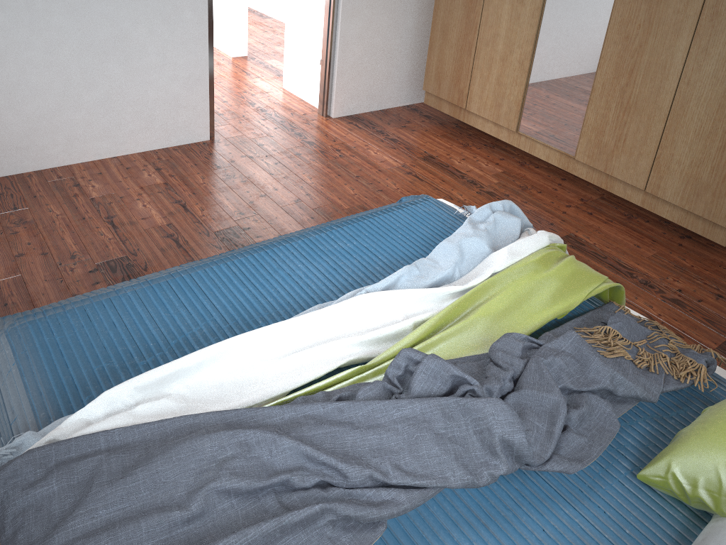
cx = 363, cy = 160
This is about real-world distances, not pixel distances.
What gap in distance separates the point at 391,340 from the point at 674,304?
5.13 ft

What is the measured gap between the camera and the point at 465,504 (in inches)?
56.4

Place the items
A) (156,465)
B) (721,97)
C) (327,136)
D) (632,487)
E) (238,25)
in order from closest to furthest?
(156,465) → (632,487) → (721,97) → (327,136) → (238,25)

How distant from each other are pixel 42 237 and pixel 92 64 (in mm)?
1002

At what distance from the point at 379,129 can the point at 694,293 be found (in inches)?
86.9

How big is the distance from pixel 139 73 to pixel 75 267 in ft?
4.19

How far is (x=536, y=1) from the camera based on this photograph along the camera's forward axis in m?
3.58

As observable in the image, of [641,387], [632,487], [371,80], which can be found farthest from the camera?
[371,80]

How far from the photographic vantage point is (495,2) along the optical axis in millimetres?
3818

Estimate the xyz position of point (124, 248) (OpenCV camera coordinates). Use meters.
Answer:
(-1.06, 0.39, 2.75)

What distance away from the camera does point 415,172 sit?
12.3 ft

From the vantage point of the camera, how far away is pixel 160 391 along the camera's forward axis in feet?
5.15

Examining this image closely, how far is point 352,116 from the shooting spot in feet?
14.8

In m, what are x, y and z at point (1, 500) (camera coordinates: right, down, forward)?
(-0.72, 0.68, 1.24)

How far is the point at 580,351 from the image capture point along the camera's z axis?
1.75m

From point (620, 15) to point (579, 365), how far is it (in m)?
2.10

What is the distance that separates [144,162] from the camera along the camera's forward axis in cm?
354

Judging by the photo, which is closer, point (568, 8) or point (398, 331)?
point (398, 331)

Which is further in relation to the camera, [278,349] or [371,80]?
[371,80]

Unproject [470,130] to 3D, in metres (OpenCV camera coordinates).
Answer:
(0.77, -0.21, 4.46)

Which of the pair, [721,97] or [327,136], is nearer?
[721,97]

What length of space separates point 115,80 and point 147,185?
2.04 feet

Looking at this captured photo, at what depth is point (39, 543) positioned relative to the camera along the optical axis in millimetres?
1151
